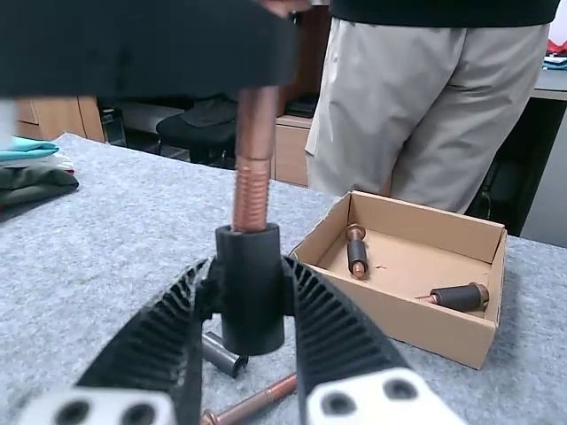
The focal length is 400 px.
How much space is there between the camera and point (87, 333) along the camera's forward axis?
12.21 inches

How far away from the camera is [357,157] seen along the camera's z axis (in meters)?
0.692

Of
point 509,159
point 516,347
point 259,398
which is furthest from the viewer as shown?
point 509,159

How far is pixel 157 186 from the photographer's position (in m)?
0.542

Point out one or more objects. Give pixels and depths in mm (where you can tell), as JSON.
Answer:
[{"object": "spare sleeve", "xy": [222, 355]}, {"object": "spare bolt", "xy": [252, 403], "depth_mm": 246}]

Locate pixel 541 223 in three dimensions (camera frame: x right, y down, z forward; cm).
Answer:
(96.7, 6.5, 148.6)

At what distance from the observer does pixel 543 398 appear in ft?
0.834

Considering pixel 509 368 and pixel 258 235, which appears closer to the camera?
pixel 258 235

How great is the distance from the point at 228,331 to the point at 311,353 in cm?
4.2

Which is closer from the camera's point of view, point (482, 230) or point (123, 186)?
point (482, 230)

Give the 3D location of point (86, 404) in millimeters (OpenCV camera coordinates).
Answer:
(-34, 35, 71)

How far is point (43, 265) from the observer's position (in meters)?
0.387

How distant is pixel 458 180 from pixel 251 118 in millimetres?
672

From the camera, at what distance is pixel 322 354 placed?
0.088 meters

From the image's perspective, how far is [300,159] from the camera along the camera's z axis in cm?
127.0

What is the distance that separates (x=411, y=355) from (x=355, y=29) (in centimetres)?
48.4

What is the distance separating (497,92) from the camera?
0.617m

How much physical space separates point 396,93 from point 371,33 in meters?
0.095
